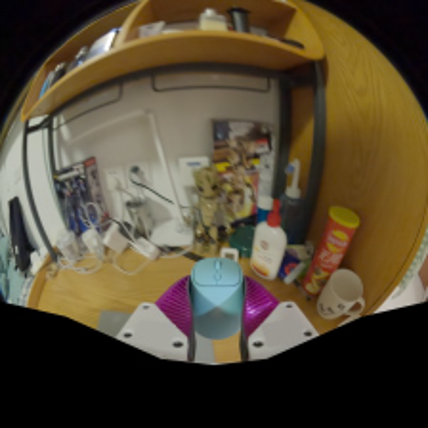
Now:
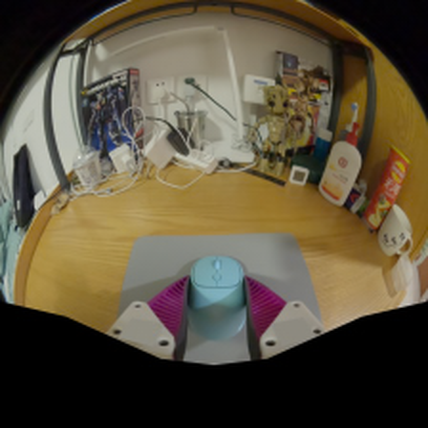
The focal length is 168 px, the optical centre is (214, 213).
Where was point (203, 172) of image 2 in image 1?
[148, 259]
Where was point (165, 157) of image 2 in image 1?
[121, 244]
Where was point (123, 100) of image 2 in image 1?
[85, 191]
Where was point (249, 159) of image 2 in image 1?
[188, 241]
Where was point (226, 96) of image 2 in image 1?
[168, 180]
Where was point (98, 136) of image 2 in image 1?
[73, 218]
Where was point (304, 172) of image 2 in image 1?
[233, 253]
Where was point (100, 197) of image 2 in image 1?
[78, 274]
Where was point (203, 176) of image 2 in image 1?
[148, 262]
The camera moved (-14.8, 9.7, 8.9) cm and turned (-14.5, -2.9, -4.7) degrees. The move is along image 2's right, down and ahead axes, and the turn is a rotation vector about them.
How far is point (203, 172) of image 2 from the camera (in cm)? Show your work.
Same point in image 1: (148, 259)
Lens distortion: too large to triangulate
Estimated depth ~ 39.2 cm
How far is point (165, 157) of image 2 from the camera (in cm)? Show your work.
Same point in image 1: (121, 244)
Lens distortion: too large to triangulate
Estimated depth ~ 39.7 cm
